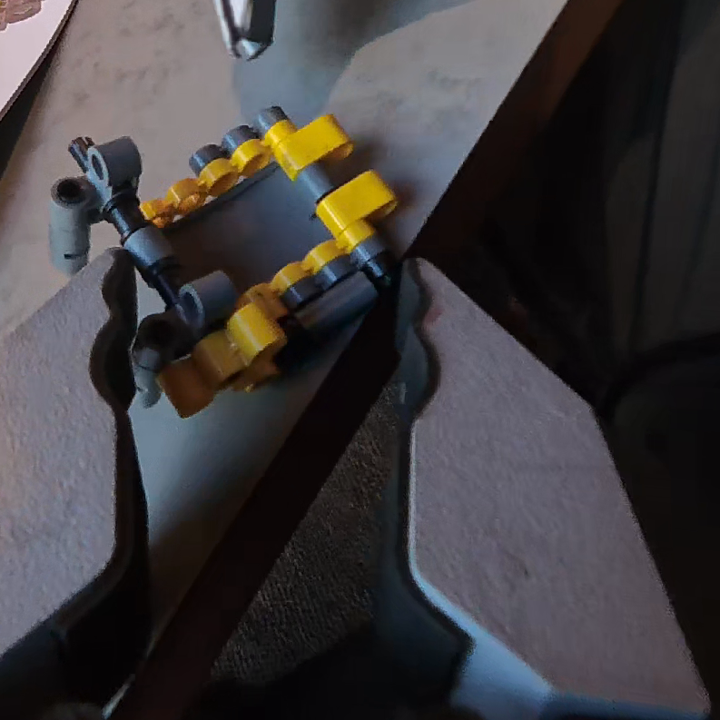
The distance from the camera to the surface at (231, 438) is 14 cm.
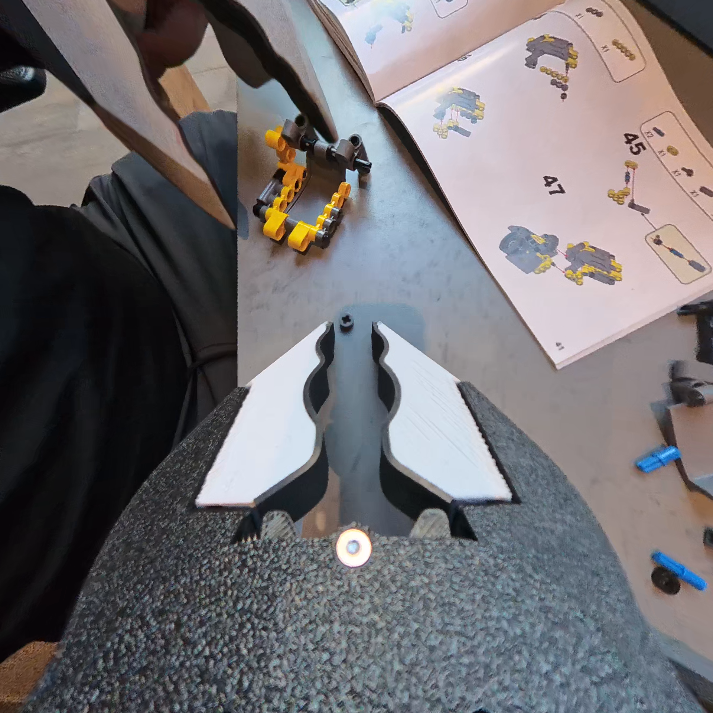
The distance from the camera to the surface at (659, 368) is 14 cm.
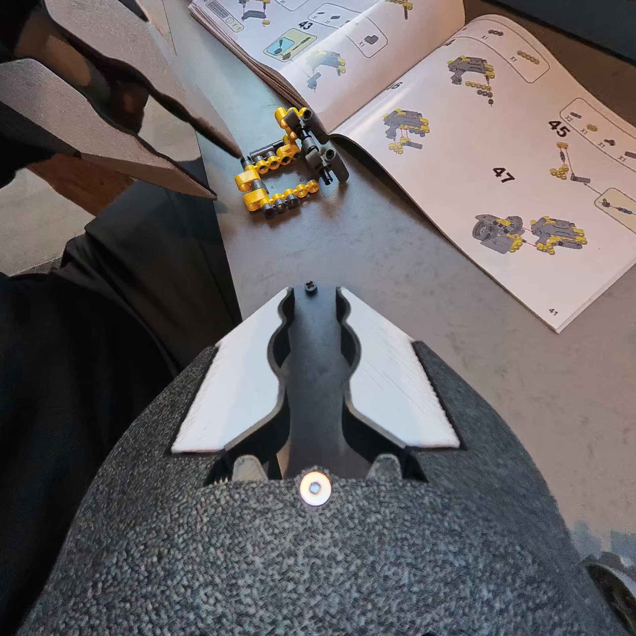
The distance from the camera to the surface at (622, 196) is 15 cm.
